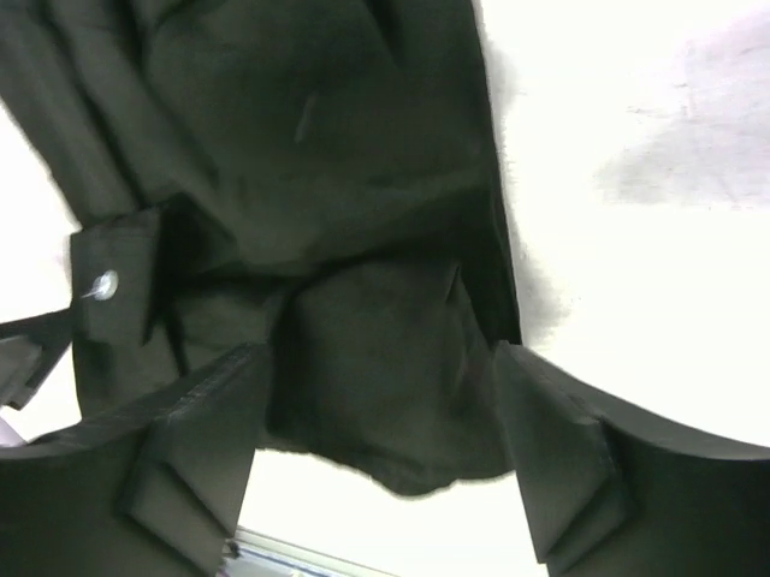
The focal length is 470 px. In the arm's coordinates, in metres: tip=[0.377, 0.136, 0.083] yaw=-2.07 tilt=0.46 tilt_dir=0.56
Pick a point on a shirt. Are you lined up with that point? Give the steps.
Shirt: pixel (373, 349)
Where the gripper would land: (417, 285)
Gap right in the image ≈ -0.010 m
Gap up in the image ≈ -0.020 m
Image right, in the arm's axes = (cos(yaw), sin(yaw)) = (cos(-2.07), sin(-2.07)) = (-0.479, -0.878)
Image up, in the arm's axes = (-sin(yaw), cos(yaw)) = (0.878, -0.479)
Move = gap right × image right + gap up × image up = -0.010 × (-0.479, -0.878) + (-0.020) × (0.878, -0.479) = (-0.013, 0.018) m
New position = tip + move = (0.377, 0.136) + (-0.013, 0.018) = (0.364, 0.154) m
Distance to move = √((-0.013)² + 0.018²) = 0.022 m
Lined up (within 0.02 m)? 0.022 ≥ 0.02, so no
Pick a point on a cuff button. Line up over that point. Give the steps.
Cuff button: pixel (104, 285)
Where the gripper would land: (417, 285)
Gap right in the image ≈ -0.159 m
Gap up in the image ≈ -0.037 m
Image right, in the arm's axes = (cos(yaw), sin(yaw)) = (cos(-2.07), sin(-2.07)) = (-0.479, -0.878)
Image up, in the arm's axes = (-sin(yaw), cos(yaw)) = (0.878, -0.479)
Move = gap right × image right + gap up × image up = -0.159 × (-0.479, -0.878) + (-0.037) × (0.878, -0.479) = (0.044, 0.157) m
New position = tip + move = (0.377, 0.136) + (0.044, 0.157) = (0.421, 0.293) m
Distance to move = √(0.044² + 0.157²) = 0.163 m
Lined up to begin with (within 0.02 m)? 0.163 ≥ 0.02, so no
